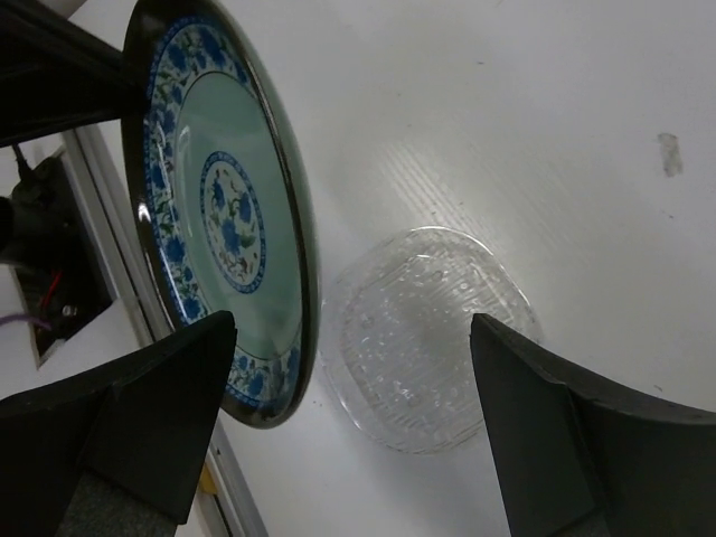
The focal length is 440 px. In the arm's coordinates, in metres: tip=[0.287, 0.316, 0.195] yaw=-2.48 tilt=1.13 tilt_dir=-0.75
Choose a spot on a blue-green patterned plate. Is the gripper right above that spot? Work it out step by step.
Blue-green patterned plate: at (219, 190)
Spot straight below the gripper: (350, 321)
Offset right in the picture: about -0.049 m
Offset up in the picture: about 0.049 m
Picture right, in the arm's axes = (cos(yaw), sin(yaw)) = (cos(-2.48), sin(-2.48)) = (-0.789, -0.614)
Picture up, in the arm's axes = (-sin(yaw), cos(yaw)) = (0.614, -0.789)
Move = offset right * picture right + offset up * picture up = -0.049 * (-0.789, -0.614) + 0.049 * (0.614, -0.789) = (0.069, -0.009) m
Target = tip + move = (0.287, 0.316) + (0.069, -0.009) = (0.356, 0.307) m
Distance to move = sqrt(0.069^2 + (-0.009)^2) = 0.070 m
Lined up (within 0.02 m)? 0.070 >= 0.02, so no
